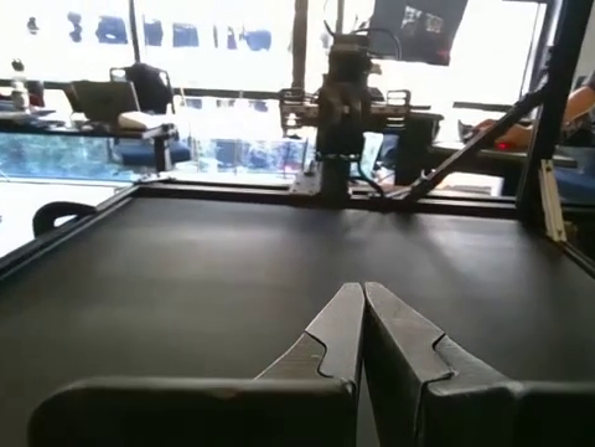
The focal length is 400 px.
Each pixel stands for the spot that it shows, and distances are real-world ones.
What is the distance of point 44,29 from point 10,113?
1.59 m

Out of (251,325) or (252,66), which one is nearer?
(251,325)

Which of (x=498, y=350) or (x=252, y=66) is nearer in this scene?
(x=498, y=350)

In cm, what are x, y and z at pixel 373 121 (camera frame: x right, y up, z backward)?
(12.3, 16.4, -63.7)

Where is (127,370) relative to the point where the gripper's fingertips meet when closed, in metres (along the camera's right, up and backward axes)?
(-0.159, -0.102, -0.233)

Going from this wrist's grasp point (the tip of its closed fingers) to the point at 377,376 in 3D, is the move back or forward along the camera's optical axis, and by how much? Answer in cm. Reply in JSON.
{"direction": "back", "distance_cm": 2.8}

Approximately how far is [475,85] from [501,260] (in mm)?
3122

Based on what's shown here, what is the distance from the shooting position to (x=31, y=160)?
3.45 meters

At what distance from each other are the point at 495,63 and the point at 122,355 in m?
3.56

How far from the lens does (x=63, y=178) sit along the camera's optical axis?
11.423ft

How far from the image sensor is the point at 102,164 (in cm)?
340.8

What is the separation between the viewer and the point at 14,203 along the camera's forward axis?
3172 mm

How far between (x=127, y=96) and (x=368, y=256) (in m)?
2.05

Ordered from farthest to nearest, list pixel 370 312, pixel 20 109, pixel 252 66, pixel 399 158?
pixel 252 66 > pixel 20 109 > pixel 399 158 > pixel 370 312

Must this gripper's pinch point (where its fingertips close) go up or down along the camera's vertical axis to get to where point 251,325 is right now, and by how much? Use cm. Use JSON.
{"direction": "down", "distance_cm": 8.1}

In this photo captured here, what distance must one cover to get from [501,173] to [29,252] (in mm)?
860

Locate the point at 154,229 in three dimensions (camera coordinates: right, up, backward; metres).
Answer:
(-0.215, -0.009, -0.623)

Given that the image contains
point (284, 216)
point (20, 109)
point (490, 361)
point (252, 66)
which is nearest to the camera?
point (490, 361)

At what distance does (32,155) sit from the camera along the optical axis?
135.29 inches

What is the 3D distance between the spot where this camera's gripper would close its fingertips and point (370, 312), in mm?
25

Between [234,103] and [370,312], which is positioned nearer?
[370,312]

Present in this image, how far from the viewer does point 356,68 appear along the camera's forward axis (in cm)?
59.4

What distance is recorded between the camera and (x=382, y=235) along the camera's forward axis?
2.044ft

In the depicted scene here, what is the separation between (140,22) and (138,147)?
3.504 feet

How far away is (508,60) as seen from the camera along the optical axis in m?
3.11

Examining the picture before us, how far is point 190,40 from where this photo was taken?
128.45 inches

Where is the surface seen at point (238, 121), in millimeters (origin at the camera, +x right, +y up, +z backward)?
(-482, 851, -3392)
